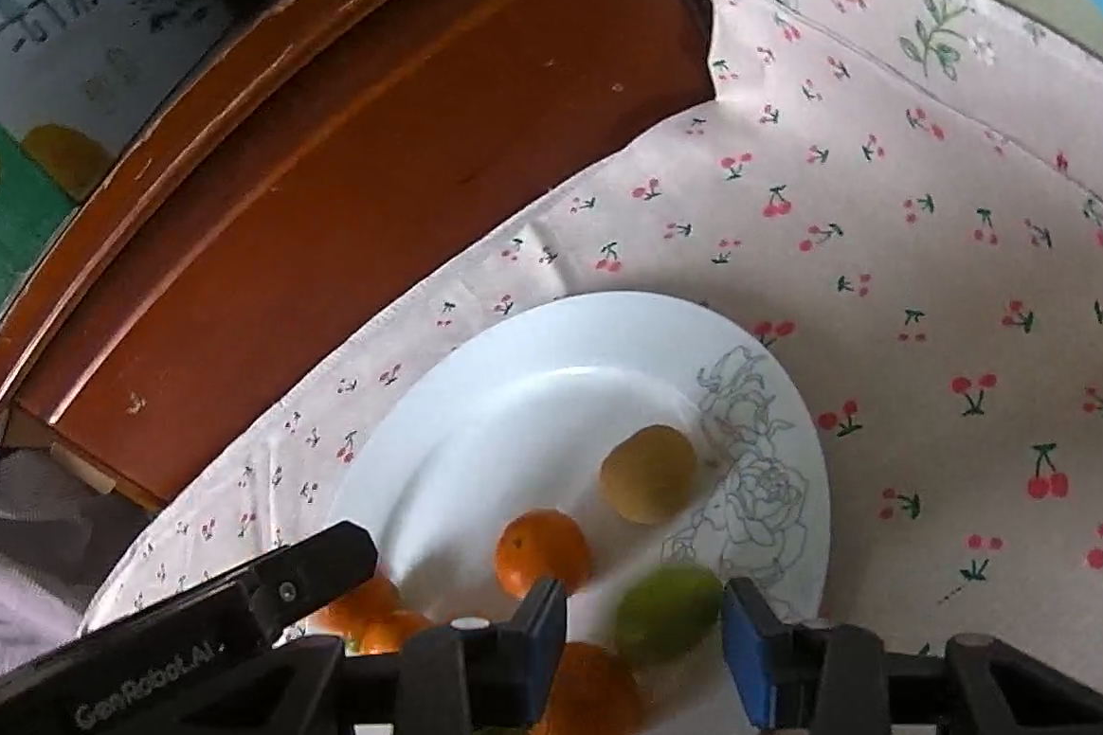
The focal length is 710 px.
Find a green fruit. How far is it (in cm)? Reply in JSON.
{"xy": [671, 609], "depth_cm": 18.9}
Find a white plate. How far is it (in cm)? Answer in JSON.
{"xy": [513, 425], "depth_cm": 26.9}
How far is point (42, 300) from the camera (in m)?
0.25
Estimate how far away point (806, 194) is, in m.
0.27
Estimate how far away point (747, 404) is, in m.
0.22
